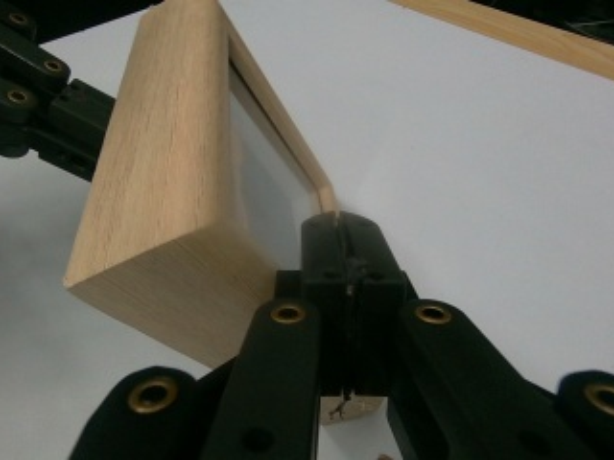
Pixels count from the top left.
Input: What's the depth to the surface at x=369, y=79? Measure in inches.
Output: 12.7 in
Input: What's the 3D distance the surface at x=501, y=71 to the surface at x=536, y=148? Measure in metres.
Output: 0.091 m
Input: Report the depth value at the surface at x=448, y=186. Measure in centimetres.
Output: 24.3 cm
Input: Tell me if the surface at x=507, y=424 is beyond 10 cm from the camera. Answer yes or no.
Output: no
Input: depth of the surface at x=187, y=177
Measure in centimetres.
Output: 7.2 cm
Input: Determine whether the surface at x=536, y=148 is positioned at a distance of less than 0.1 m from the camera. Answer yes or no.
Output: no
